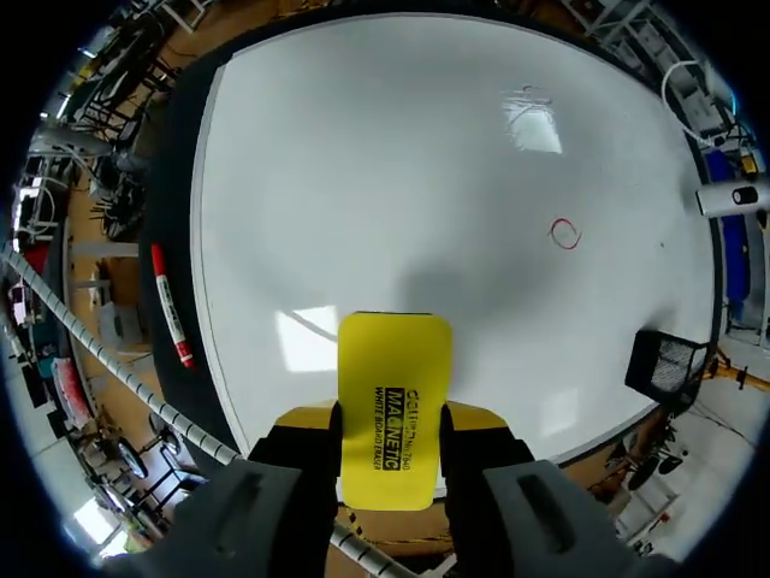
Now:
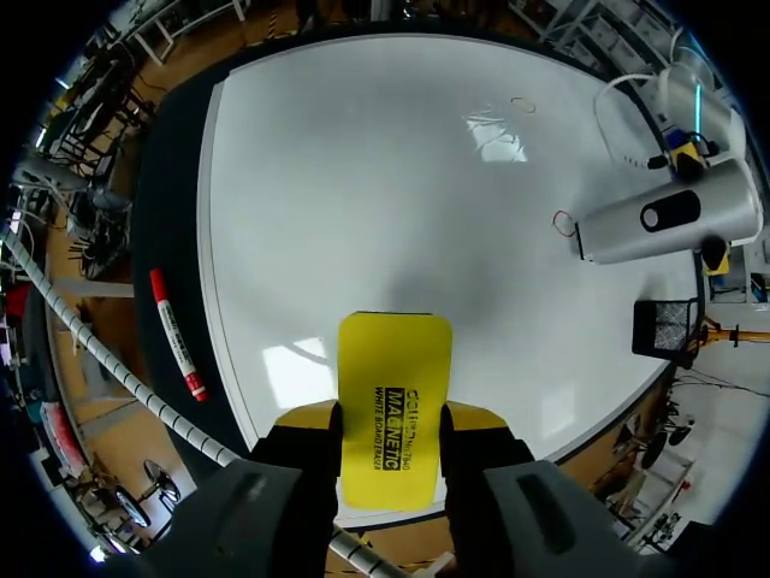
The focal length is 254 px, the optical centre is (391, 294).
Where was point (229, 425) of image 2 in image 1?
[209, 393]
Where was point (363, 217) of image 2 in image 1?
[342, 209]
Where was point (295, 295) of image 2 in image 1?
[270, 283]
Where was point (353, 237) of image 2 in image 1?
[329, 230]
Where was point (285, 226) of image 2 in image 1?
[267, 214]
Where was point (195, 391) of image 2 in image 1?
[183, 358]
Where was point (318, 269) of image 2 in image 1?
[292, 259]
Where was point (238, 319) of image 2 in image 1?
[221, 299]
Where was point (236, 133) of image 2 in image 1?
[234, 114]
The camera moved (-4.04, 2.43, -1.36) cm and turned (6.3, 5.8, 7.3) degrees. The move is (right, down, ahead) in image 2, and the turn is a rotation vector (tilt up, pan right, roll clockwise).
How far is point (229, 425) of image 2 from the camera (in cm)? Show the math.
Match in image 1: (209, 393)
Lens distortion: too large to triangulate
Estimated depth ≈ 18.6 cm
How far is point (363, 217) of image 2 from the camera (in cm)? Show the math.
Match in image 1: (342, 209)
Lens distortion: small
Corrected for the turn = (342, 209) rotated by (-6.3, -5.8, -7.3) degrees = (308, 246)
Disparity in x = 308 − 363 = -55 px
Pixels from centre = 308 − 391 = -83 px
Depth = (focal length × move right − pixels from centre × move ahead) ÷ disparity = (254 × (-4.04) − (-83) × (-1.36)) ÷ (-55) = (-1026.16 − 112.88) ÷ (-55) = -1139.04 ÷ (-55) = 20.7 cm
